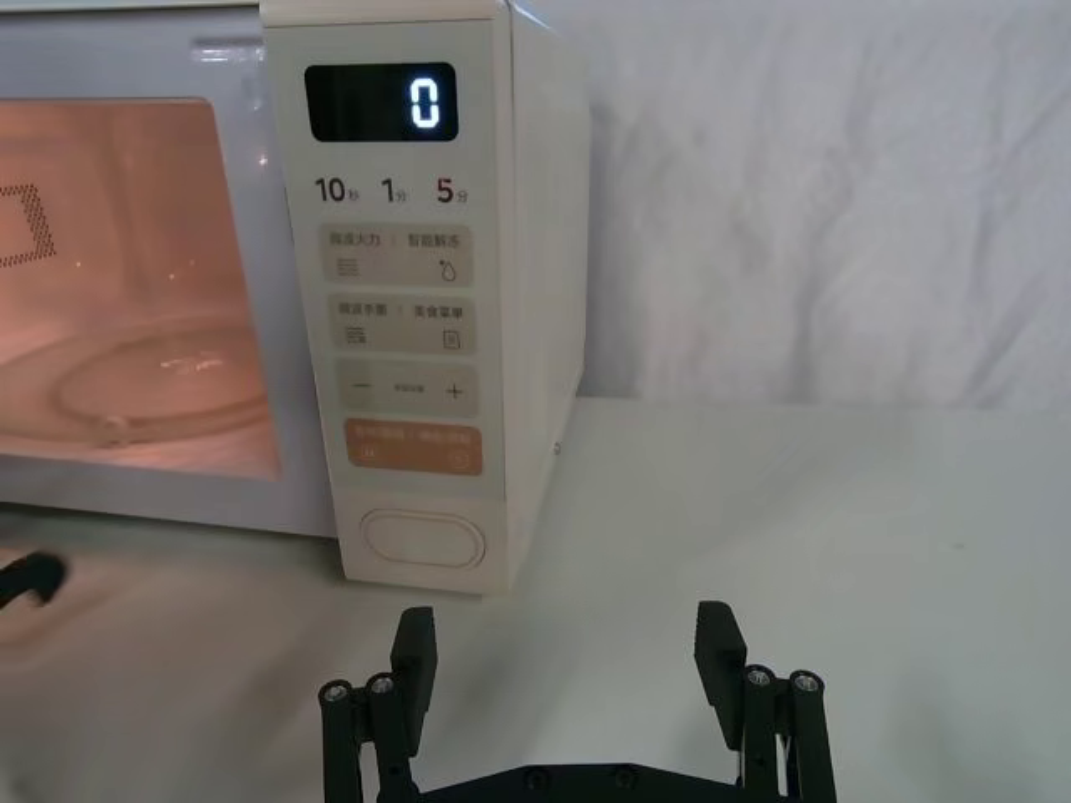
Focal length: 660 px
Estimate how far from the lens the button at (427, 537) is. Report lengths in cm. Somewhere near 29.3 centimetres.
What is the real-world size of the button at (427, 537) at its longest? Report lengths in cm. close to 5.6 centimetres
